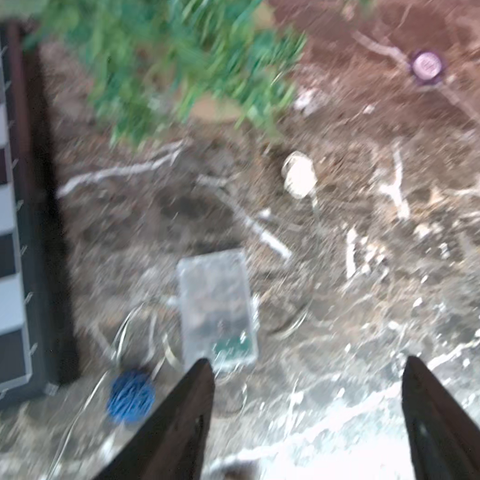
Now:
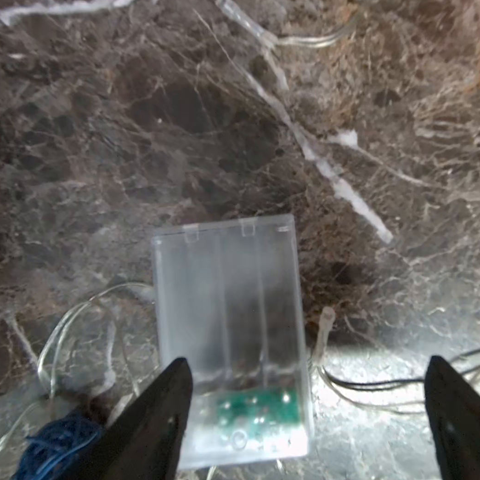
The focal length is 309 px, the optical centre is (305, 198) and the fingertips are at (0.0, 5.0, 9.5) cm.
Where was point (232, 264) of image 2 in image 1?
[215, 277]
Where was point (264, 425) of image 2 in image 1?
[235, 349]
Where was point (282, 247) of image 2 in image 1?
[239, 265]
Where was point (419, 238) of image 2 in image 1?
[303, 253]
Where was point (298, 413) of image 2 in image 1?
[251, 343]
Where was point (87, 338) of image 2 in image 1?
[138, 331]
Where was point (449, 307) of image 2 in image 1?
[321, 284]
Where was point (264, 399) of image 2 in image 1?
[232, 341]
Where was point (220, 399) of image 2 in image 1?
[212, 343]
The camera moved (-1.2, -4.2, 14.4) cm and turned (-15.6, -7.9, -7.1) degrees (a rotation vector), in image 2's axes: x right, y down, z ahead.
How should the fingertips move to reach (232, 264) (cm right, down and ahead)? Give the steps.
Same point in image 1: (215, 277)
Lens distortion: small
With the camera's turn undone = (215, 277) rotated by (15.6, 7.9, 7.1) degrees = (258, 182)
Shift in y = 182 − 264 = -82 px
Pixels from centre = 182 − 198 = -16 px
Depth = (focal length × move down − pixels from centre × move ahead) ÷ shift = (309 × (-4.2) − (-16) × 14.4) ÷ (-82) = (-1297.8 − (-230.4)) ÷ (-82) = -1067.4 ÷ (-82) = 13.0 cm
Right of the camera ≈ -3.1 cm
Down from the camera ≈ 2.6 cm
From the fingertips = (right, down, depth) − fingertips = (-3.1, 2.6, 13.0) − (0.0, 5.0, 9.5) = (-3.1, -2.4, 3.5) cm
Would the fingertips close on that exact spot? no
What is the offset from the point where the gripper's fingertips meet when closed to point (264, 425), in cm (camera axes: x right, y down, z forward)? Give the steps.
Same point in image 1: (235, 349)
Lens distortion: small
With the camera's turn undone = (235, 349) rotated by (15.6, 7.9, 7.1) degrees = (272, 247)
Shift in y = 247 − 425 = -178 px
Pixels from centre = 247 − 198 = 49 px
Depth = (focal length × move down − pixels from centre × move ahead) ÷ shift = (309 × (-4.2) − 49 × 14.4) ÷ (-178) = (-1297.8 − 705.6) ÷ (-178) = -2003.4 ÷ (-178) = 11.3 cm
Right of the camera ≈ -1.5 cm
Down from the camera ≈ 7.8 cm
From the fingertips = (right, down, depth) − fingertips = (-1.5, 7.8, 11.3) − (0.0, 5.0, 9.5) = (-1.5, 2.8, 1.8) cm
Would the fingertips close on that exact spot? no
